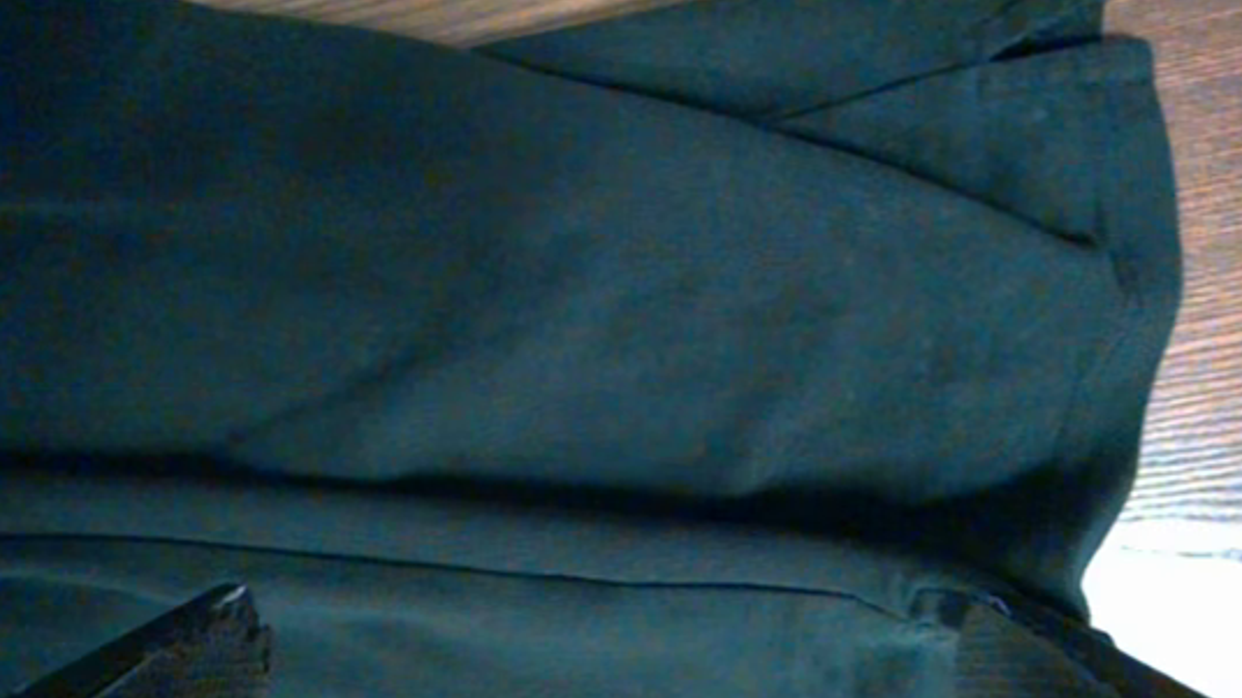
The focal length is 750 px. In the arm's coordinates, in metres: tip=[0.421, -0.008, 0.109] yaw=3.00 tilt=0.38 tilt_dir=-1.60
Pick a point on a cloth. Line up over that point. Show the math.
Cloth: pixel (596, 344)
Where the gripper would land: (632, 458)
Offset right in the image ~ -0.011 m
Offset up in the image ~ 0.032 m
Image right, in the arm's axes = (cos(yaw), sin(yaw)) = (cos(3.00), sin(3.00)) = (-0.990, 0.141)
Image up, in the arm's axes = (-sin(yaw), cos(yaw)) = (-0.141, -0.990)
Move = offset right * image right + offset up * image up = -0.011 * (-0.990, 0.141) + 0.032 * (-0.141, -0.990) = (0.006, -0.033) m
Goal = tip + move = (0.421, -0.008) + (0.006, -0.033) = (0.427, -0.041) m
Distance to move = sqrt(0.006**2 + (-0.033)**2) = 0.034 m
Lined up before the move (within 0.02 m)? 0.034 >= 0.02, so no
